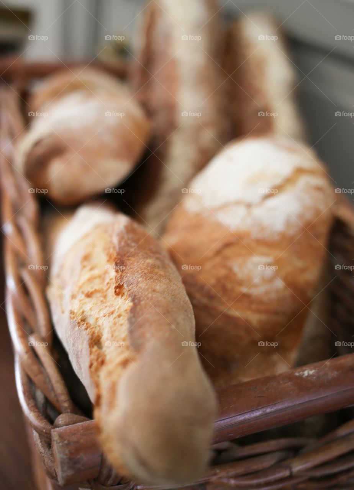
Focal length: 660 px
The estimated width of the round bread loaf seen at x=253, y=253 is 14 centimeters.
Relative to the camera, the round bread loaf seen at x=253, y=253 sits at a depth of 56 centimeters.
